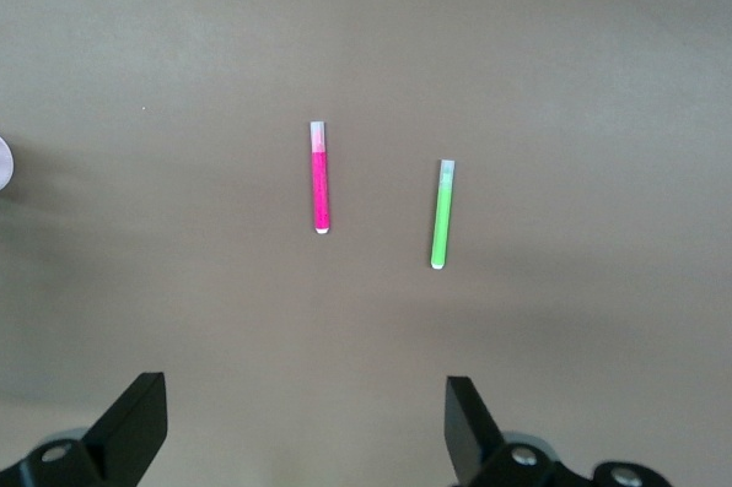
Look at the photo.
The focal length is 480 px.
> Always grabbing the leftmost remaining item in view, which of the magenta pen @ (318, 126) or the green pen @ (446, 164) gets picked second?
The green pen.
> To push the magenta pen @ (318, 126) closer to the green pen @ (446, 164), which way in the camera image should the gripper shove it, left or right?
Right.
